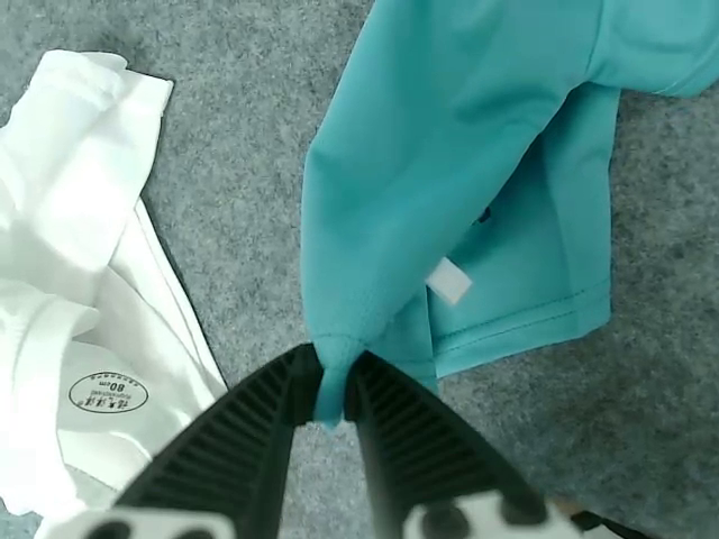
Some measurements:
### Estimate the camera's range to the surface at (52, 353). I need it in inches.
7.9 in

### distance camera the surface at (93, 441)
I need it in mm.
206 mm

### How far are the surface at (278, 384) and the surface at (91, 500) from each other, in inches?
5.3 in

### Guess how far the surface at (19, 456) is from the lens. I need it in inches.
8.0 in

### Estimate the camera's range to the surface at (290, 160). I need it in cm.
23.8 cm

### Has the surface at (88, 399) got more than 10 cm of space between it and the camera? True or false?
True

